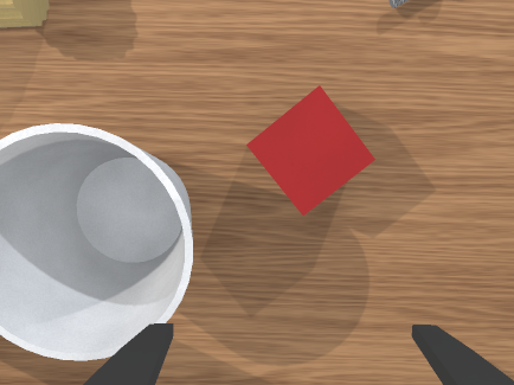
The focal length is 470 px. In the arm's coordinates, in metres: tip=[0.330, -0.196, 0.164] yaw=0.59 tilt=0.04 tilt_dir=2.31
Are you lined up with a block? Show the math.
Block: pixel (310, 151)
Spot straight below the gripper: (278, 230)
Offset right in the picture ≈ 0.013 m
Offset up in the picture ≈ 0.046 m
Picture right, in the arm's axes = (cos(yaw), sin(yaw)) = (cos(0.59), sin(0.59)) = (0.831, 0.556)
Picture up, in the arm's axes = (-sin(yaw), cos(yaw)) = (-0.556, 0.831)
Move = offset right × picture right + offset up × picture up = 0.013 × (0.831, 0.556) + 0.046 × (-0.556, 0.831) = (-0.015, 0.045) m
Goal = tip + move = (0.330, -0.196) + (-0.015, 0.045) = (0.315, -0.151) m
Length of the move = √((-0.015)² + 0.045²) = 0.047 m
Lined up (within 0.02 m)? 0.047 ≥ 0.02, so no
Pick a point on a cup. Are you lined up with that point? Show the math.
Cup: pixel (70, 239)
Spot straight below the gripper: (278, 230)
Offset right in the picture ≈ -0.108 m
Offset up in the picture ≈ -0.003 m
Picture right, in the arm's axes = (cos(yaw), sin(yaw)) = (cos(0.59), sin(0.59)) = (0.831, 0.556)
Picture up, in the arm's axes = (-sin(yaw), cos(yaw)) = (-0.556, 0.831)
Move = offset right × picture right + offset up × picture up = -0.108 × (0.831, 0.556) + (-0.003) × (-0.556, 0.831) = (-0.088, -0.063) m
Goal = tip + move = (0.330, -0.196) + (-0.088, -0.063) = (0.242, -0.259) m
Length of the move = √((-0.088)² + (-0.063)²) = 0.108 m
Lined up (within 0.02 m)? 0.108 ≥ 0.02, so no
